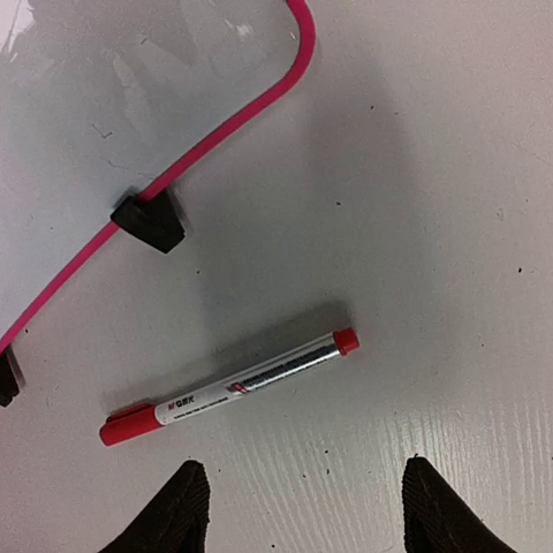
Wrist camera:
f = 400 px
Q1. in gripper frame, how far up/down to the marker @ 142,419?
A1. 0.054 meters down

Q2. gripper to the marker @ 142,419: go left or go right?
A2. left

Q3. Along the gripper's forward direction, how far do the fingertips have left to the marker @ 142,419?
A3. 0.065 meters

